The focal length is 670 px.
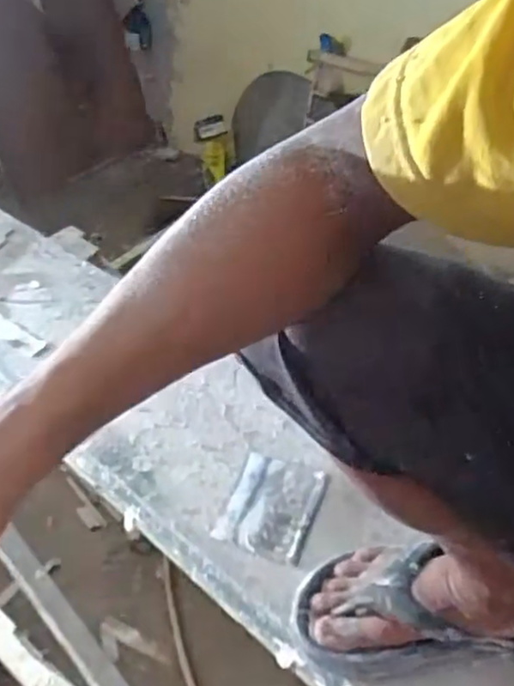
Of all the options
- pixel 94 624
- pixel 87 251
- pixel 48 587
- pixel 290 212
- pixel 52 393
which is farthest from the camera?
pixel 94 624

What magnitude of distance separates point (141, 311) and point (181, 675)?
196.4cm

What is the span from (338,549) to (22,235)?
876 millimetres

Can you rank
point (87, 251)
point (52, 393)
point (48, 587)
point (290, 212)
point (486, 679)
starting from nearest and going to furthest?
point (52, 393)
point (290, 212)
point (486, 679)
point (48, 587)
point (87, 251)

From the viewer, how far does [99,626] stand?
6.757 ft

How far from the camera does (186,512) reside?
2.706 feet

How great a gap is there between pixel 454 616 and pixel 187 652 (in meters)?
1.657

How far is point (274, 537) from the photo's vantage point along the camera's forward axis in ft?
2.574

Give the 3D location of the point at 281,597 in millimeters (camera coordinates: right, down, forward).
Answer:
(25, 261, 746)

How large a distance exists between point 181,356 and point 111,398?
4.2 cm

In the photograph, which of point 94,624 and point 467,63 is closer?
point 467,63

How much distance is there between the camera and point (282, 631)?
28.09 inches

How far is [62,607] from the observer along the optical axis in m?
0.997

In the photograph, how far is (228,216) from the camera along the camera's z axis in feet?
1.125

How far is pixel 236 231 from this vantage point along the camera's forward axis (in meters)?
0.346

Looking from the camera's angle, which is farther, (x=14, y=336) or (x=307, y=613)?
(x=14, y=336)

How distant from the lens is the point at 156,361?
34.3 centimetres

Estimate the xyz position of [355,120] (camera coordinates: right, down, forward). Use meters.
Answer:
(0.051, -0.114, 0.333)

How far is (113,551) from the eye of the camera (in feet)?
7.262

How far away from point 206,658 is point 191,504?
148.3 cm

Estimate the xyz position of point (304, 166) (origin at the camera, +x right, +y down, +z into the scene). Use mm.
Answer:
(25, -94, 344)

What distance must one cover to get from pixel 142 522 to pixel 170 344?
53.5cm

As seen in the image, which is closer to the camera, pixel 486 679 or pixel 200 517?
pixel 486 679
